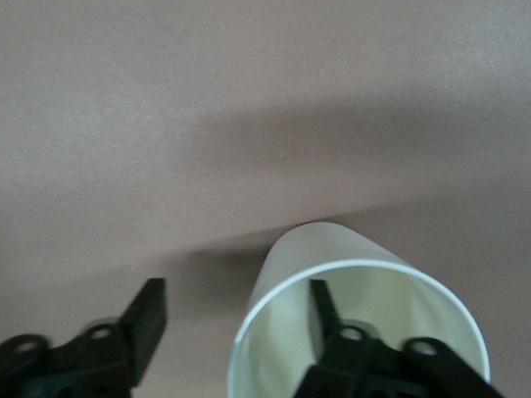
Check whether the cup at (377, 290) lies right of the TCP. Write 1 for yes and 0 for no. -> 1
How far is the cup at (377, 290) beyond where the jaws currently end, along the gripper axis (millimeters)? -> 24
